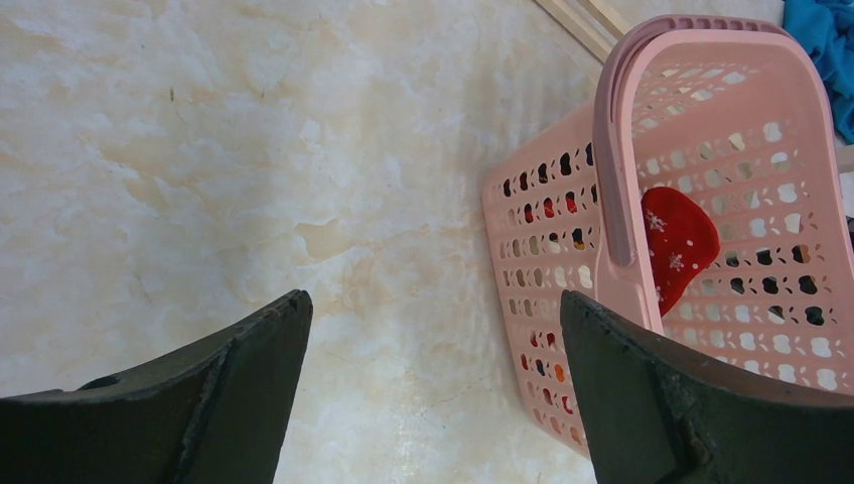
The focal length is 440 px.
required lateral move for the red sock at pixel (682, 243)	right
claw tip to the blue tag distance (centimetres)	Not found
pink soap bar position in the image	Not found
